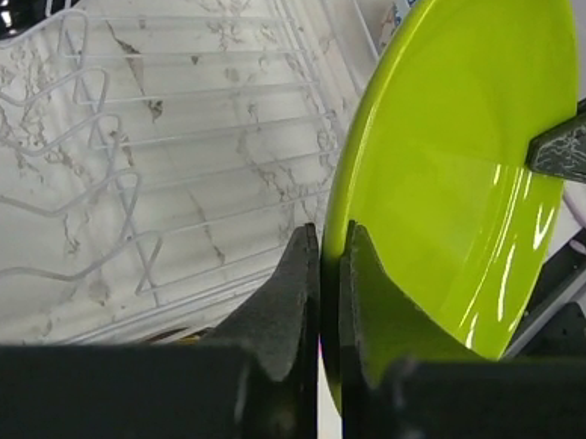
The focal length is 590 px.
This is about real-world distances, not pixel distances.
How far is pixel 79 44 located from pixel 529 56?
0.305 m

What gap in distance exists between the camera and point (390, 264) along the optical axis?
0.604 feet

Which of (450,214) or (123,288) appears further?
(123,288)

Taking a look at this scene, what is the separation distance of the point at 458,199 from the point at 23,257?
0.249 meters

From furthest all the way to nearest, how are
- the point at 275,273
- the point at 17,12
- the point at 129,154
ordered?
the point at 129,154, the point at 17,12, the point at 275,273

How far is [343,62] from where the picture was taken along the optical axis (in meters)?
0.537

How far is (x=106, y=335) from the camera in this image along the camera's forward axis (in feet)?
1.170

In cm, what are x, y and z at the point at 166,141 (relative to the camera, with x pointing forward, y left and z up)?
(41.1, 8.6, 5.4)

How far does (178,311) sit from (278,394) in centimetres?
34.9

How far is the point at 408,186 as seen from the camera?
18.1 centimetres

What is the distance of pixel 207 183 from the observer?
42.0cm

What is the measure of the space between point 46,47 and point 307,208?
0.214 m

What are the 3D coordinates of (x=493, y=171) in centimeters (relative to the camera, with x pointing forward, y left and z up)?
(21.7, -7.5, 1.8)

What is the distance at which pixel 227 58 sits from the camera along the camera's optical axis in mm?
460

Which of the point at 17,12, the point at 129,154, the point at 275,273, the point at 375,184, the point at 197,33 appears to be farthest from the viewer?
the point at 197,33

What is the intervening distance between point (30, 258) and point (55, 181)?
0.157 ft

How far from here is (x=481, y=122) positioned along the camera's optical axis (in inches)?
7.88

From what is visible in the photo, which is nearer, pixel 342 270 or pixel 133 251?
pixel 342 270

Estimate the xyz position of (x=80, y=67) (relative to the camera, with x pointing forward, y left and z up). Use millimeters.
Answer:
(383, 136, 98)

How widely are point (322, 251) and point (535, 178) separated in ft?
0.456

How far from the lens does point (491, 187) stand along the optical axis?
22.0 centimetres

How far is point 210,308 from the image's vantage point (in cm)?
39.7

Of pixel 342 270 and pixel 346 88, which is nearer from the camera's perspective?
pixel 342 270
